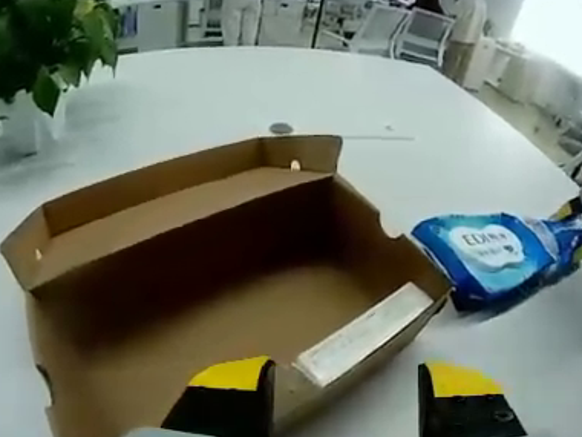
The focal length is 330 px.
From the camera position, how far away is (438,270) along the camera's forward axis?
22.6 centimetres

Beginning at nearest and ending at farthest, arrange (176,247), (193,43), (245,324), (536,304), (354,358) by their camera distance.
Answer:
(354,358) → (176,247) → (245,324) → (536,304) → (193,43)

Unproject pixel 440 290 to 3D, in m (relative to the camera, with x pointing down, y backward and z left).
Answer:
(0.058, -0.228, -0.115)

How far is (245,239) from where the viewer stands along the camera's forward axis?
28.4 cm

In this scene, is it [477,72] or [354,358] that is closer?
[354,358]

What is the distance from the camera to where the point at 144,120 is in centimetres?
53.0

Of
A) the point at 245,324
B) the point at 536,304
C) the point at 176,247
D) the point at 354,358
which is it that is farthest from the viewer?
the point at 536,304

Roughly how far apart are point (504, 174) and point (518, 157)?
130 mm

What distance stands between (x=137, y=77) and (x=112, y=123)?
25.0 centimetres

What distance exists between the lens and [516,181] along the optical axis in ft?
1.68

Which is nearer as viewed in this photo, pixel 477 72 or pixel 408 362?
pixel 408 362

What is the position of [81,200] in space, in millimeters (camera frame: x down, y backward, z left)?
(-19, -310, 239)

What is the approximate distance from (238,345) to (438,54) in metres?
3.08

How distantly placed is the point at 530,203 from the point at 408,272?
40.0cm

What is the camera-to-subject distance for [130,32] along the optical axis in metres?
2.54

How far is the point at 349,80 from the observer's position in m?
0.77

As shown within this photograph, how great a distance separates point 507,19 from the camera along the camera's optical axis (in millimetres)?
3156

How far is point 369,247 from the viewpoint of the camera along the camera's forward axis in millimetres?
283

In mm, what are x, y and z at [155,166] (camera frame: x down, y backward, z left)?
(-59, -351, 160)

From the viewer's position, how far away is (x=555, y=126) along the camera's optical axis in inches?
106.88

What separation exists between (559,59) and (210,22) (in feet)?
13.57

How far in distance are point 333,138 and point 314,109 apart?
0.33 m
